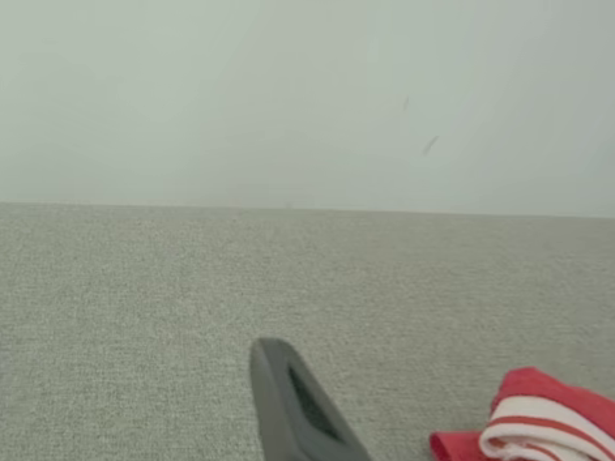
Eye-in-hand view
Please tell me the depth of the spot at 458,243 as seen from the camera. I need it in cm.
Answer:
39.7 cm
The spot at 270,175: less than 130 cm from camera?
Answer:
Yes
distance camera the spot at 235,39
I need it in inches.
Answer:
20.7 in
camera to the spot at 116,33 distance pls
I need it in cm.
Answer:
49.6 cm
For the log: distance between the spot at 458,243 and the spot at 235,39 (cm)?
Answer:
24.7 cm
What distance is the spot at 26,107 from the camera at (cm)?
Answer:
49.8 cm
